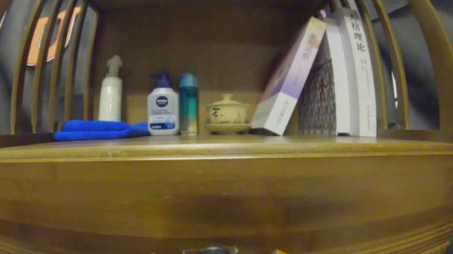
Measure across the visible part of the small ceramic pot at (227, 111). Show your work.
Actual span ≈ 9.0 cm
Opposite edges: (207, 108), (248, 108)
Span in the image = 248 - 207 = 41 px
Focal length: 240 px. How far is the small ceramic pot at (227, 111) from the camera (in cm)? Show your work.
Depth = focal length · actual span / span in the image = 240 · 9.0 / 41 = 52.7 cm
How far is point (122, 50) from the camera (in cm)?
53.1
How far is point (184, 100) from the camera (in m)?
0.518
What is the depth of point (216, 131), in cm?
47.4
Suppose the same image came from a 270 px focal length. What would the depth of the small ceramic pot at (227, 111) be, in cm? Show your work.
Depth = focal length · actual span / span in the image = 270 · 9.0 / 41 = 59.3 cm
